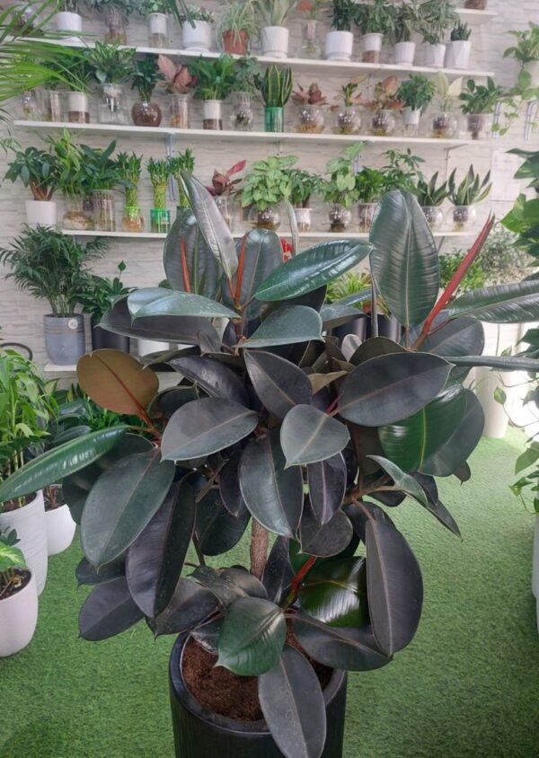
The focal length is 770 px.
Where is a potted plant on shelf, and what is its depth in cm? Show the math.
Location: (341, 187)
Edge pixels: (334, 231), (350, 145)
Apparent size = sqrt((350 - 334)^2 + (231 - 145)^2) = 87 px
True size: about 35.1 cm
Distance from the camera = focal length * true size / apparent size = 770 * 35.1 / 87 = 310.7 cm
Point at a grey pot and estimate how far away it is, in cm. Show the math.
Location: (65, 338)
Edge pixels: (62, 316), (66, 365)
Apparent size = sqrt((66 - 62)^2 + (365 - 316)^2) = 49 px
True size: about 18.9 cm
Distance from the camera = focal length * true size / apparent size = 770 * 18.9 / 49 = 297.0 cm
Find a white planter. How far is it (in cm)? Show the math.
Location: (59, 529)
Edge pixels: (56, 554), (61, 506)
Apparent size = sqrt((61 - 56)^2 + (554 - 506)^2) = 48 px
True size: about 15.3 cm
Distance from the camera = focal length * true size / apparent size = 770 * 15.3 / 48 = 245.4 cm
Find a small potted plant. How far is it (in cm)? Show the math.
Location: (111, 80)
Edge pixels: (110, 45), (114, 124)
Apparent size = sqrt((114 - 110)^2 + (124 - 45)^2) = 79 px
True size: about 29.2 cm
Distance from the camera = focal length * true size / apparent size = 770 * 29.2 / 79 = 284.6 cm
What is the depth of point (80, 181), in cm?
285.0
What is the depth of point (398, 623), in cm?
128.6
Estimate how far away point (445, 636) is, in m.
2.085
